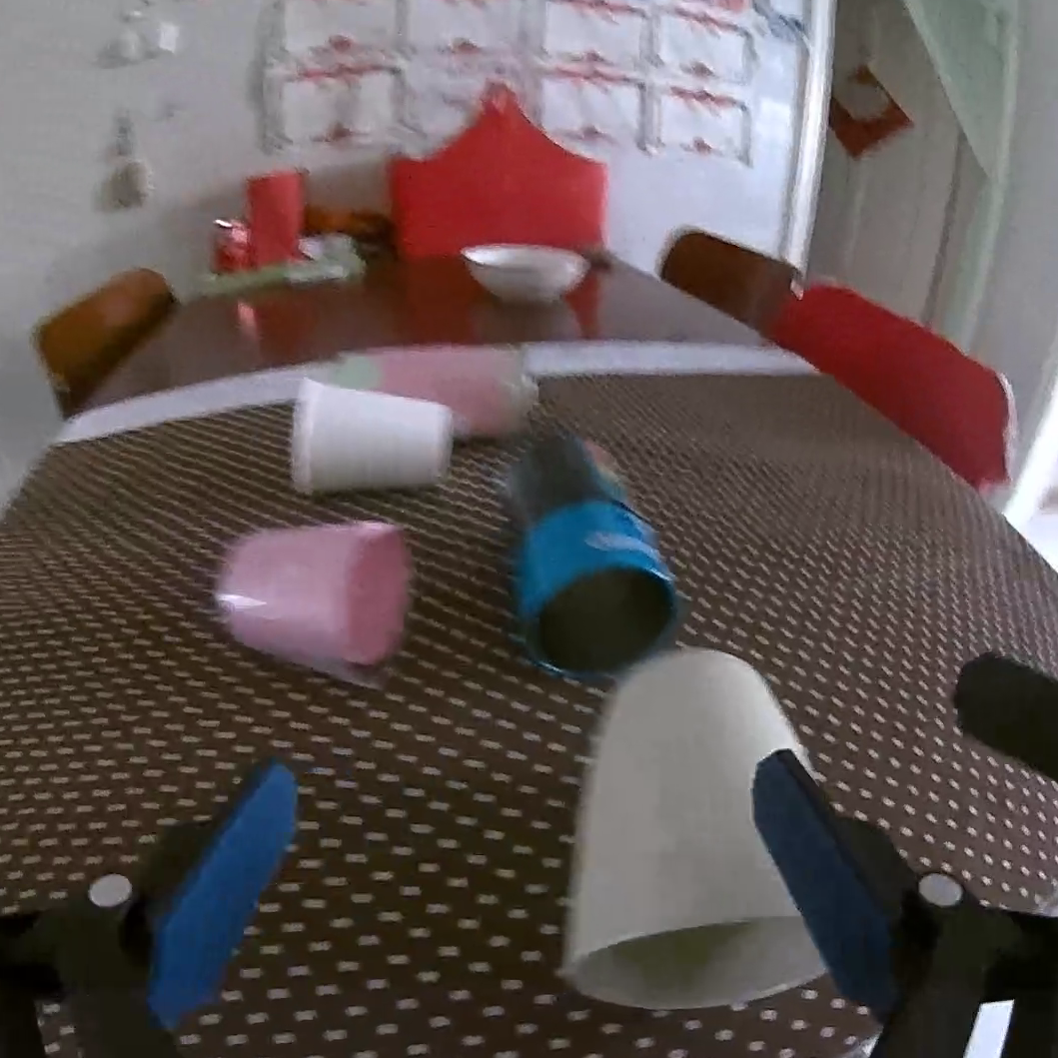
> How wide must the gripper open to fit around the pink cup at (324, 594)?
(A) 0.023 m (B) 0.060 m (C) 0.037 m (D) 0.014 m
B
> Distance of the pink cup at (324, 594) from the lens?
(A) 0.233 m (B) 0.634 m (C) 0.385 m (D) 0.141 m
A
